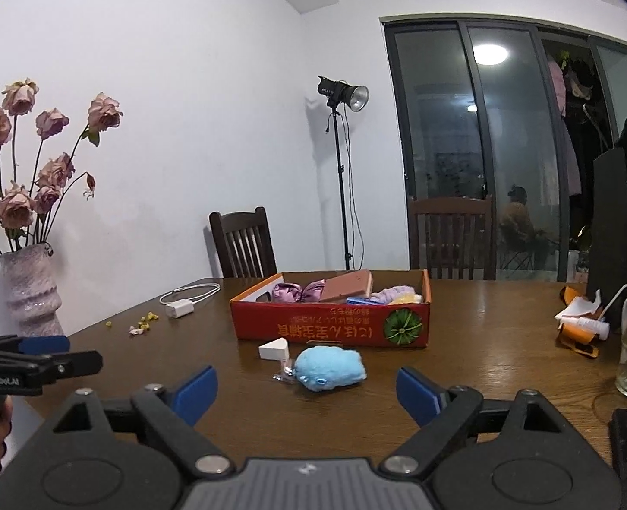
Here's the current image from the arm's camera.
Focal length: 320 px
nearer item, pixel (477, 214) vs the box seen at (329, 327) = the box seen at (329, 327)
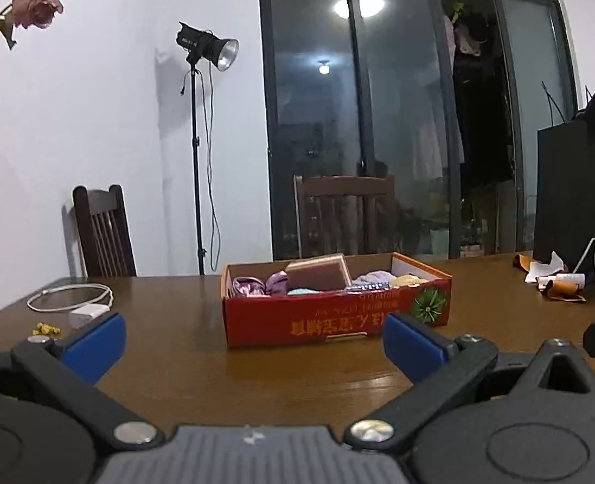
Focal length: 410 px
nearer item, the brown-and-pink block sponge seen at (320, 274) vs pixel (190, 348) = pixel (190, 348)
